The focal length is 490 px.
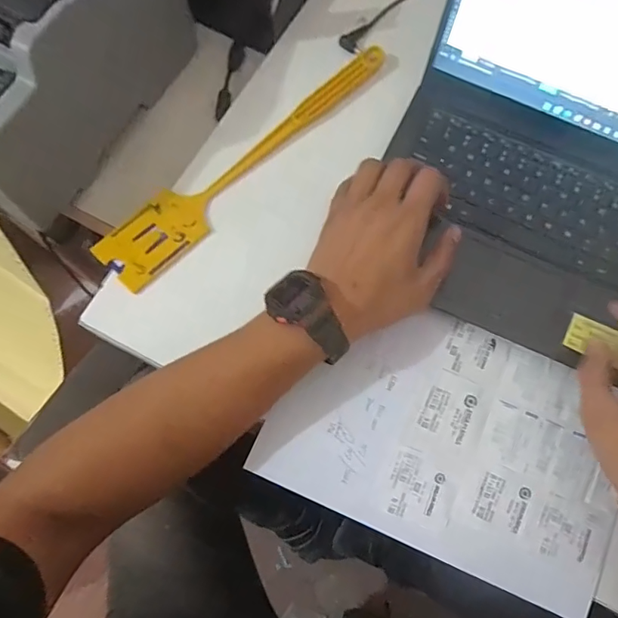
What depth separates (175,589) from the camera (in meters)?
0.550

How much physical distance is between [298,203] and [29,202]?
234mm

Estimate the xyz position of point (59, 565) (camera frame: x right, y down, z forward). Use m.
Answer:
(-0.177, 0.184, 0.342)

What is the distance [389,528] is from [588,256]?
30.0cm

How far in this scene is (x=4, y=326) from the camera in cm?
87.1

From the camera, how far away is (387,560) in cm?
85.2

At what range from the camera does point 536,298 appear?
428mm

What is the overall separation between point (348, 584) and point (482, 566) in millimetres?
746

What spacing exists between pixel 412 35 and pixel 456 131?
0.431 feet

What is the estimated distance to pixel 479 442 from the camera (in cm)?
39.3

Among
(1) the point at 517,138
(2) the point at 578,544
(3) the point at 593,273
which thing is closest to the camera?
(2) the point at 578,544

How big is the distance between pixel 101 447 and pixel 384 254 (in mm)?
245

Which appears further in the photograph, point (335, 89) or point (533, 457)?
point (335, 89)

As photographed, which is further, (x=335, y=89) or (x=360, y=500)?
(x=335, y=89)

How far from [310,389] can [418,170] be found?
0.655ft

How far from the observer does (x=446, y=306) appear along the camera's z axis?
437mm

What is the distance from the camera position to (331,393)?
414mm

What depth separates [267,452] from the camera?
0.403 m

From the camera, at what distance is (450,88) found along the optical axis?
1.657ft

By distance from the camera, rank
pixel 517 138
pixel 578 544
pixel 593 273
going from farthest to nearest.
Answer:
pixel 517 138 → pixel 593 273 → pixel 578 544

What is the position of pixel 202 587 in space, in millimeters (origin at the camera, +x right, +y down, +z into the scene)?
(-129, 340, 567)

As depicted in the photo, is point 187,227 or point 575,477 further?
point 187,227

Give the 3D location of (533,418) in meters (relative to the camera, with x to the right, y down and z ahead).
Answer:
(0.194, 0.095, 0.400)
